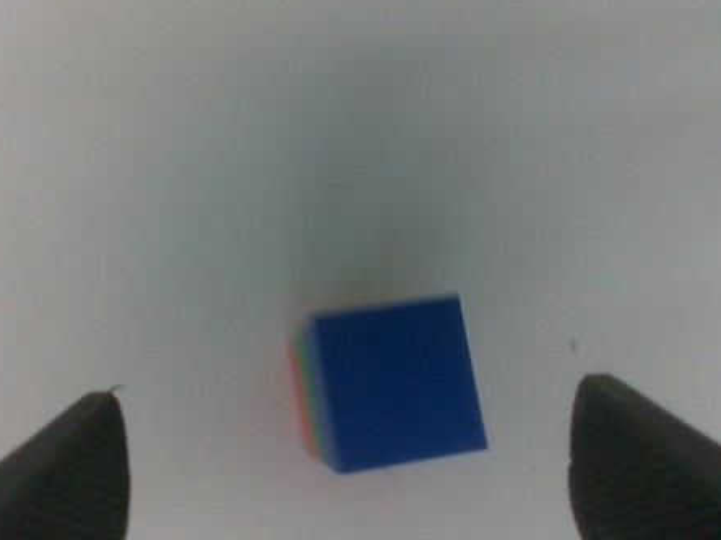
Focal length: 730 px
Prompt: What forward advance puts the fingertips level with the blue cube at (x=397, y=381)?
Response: 11 centimetres

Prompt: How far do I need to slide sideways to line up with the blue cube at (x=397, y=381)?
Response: 2 centimetres right

